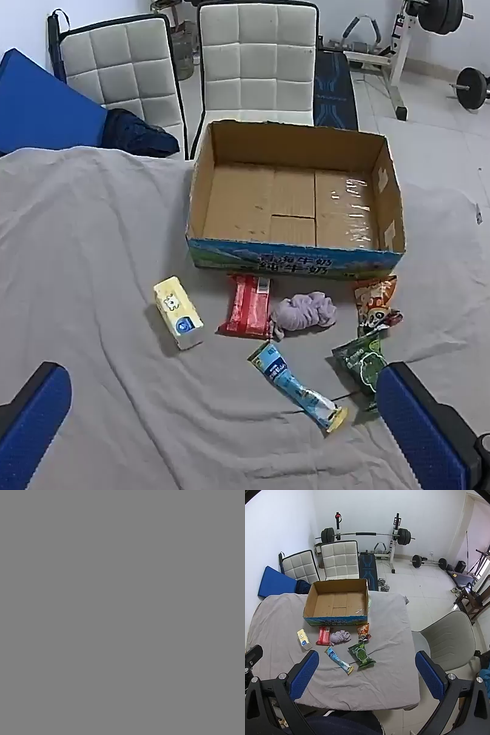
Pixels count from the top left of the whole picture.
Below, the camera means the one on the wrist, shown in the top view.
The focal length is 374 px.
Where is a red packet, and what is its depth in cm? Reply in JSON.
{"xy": [247, 306], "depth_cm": 54.1}
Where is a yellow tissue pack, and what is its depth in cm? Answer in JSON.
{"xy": [179, 311], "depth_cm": 50.0}
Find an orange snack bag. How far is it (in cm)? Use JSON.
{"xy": [377, 304], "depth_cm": 52.3}
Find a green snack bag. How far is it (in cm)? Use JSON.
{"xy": [361, 365], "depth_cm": 48.4}
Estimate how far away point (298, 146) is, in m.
0.644
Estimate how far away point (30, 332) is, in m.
0.537
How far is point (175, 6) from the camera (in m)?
1.698
